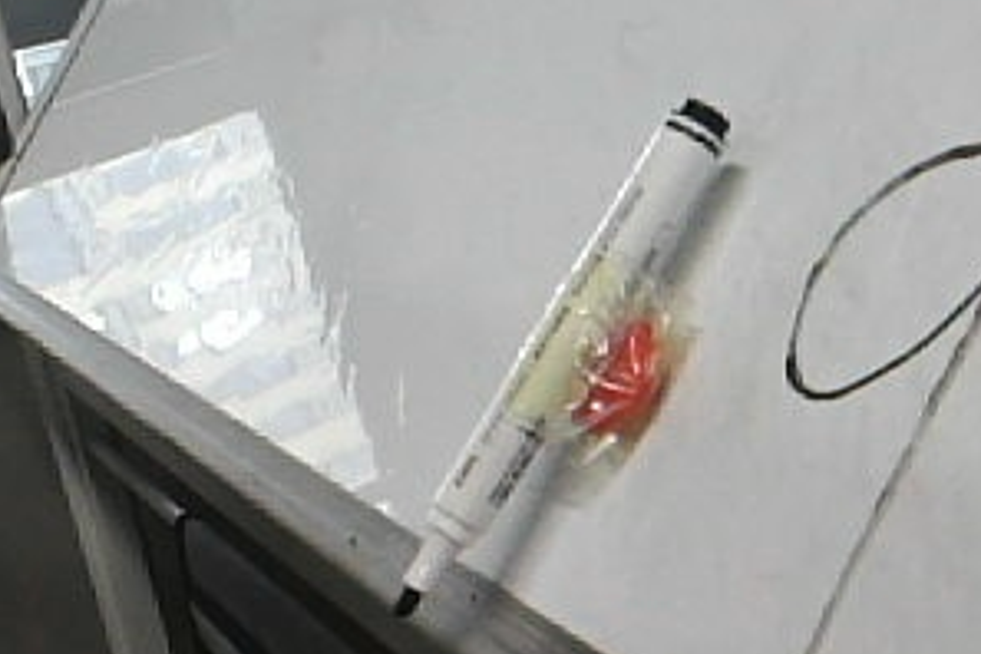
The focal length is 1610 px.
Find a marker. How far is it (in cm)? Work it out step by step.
Pixel: (632, 246)
Endpoints: (409, 613), (717, 112)
Apparent size = √((717 − 409)² + (613 − 112)²) = 588 px
True size ≈ 14.5 cm
Depth = focal length × true size / apparent size = 1610 × 14.5 / 588 = 39.7 cm
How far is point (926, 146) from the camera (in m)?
0.348
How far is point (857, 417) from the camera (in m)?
0.328
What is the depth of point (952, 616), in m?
0.290
